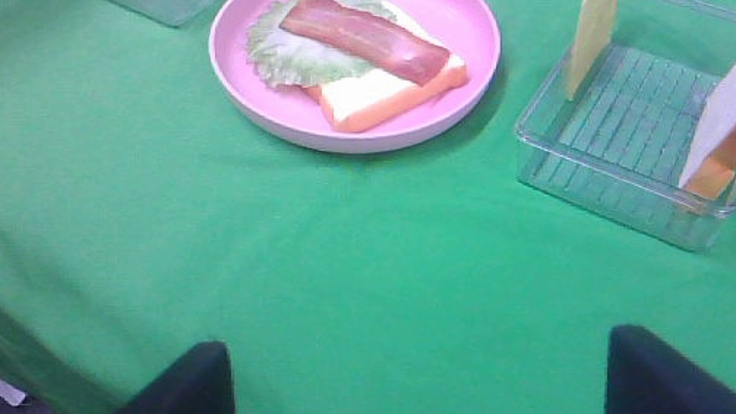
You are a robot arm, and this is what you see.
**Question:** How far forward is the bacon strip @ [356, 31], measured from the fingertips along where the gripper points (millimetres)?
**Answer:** approx. 420 mm

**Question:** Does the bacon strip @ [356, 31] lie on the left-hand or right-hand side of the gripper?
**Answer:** left

